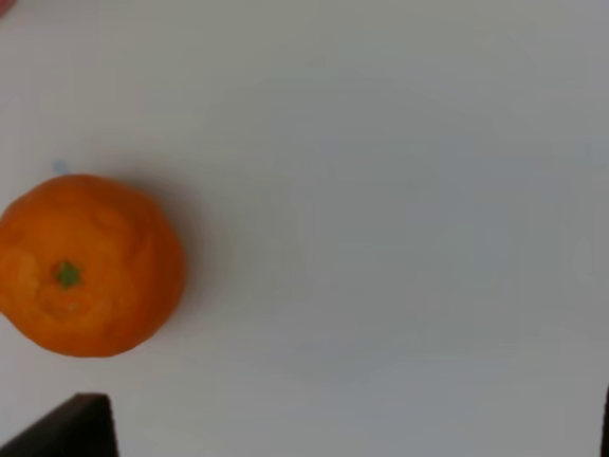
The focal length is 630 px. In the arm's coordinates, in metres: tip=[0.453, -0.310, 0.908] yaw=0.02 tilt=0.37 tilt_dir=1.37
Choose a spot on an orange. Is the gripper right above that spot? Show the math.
Orange: at (86, 266)
Spot straight below the gripper: (313, 311)
Gap right in the picture: about -0.088 m
Gap up in the picture: about 0.025 m
Picture right, in the arm's axes = (cos(yaw), sin(yaw)) = (cos(0.02), sin(0.02)) = (1.000, 0.020)
Picture up, in the arm's axes = (-sin(yaw), cos(yaw)) = (-0.020, 1.000)
Move = gap right * picture right + gap up * picture up = -0.088 * (1.000, 0.020) + 0.025 * (-0.020, 1.000) = (-0.088, 0.023) m
Goal = tip + move = (0.453, -0.310) + (-0.088, 0.023) = (0.365, -0.287) m
Length of the move = sqrt((-0.088)^2 + 0.023^2) = 0.091 m
Lined up (within 0.02 m)? 0.091 >= 0.02, so no
